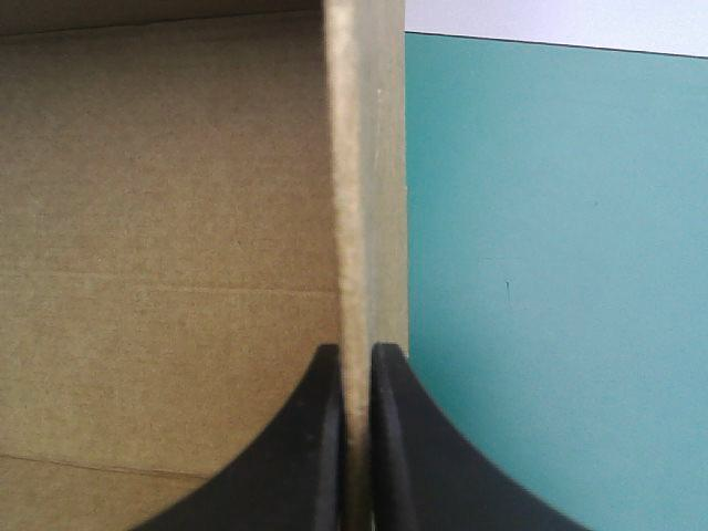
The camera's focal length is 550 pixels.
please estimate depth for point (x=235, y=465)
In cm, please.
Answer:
It's roughly 7.4 cm from the lens.
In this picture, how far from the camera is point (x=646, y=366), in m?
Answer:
About 0.357 m.
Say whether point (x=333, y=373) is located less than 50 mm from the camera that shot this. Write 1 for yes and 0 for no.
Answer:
0
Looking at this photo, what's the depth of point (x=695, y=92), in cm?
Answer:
Point (x=695, y=92) sits about 41.2 cm away.
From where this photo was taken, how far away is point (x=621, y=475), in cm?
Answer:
Estimated at 33.9 cm.
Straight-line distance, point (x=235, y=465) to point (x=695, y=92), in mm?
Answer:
approx 456 mm
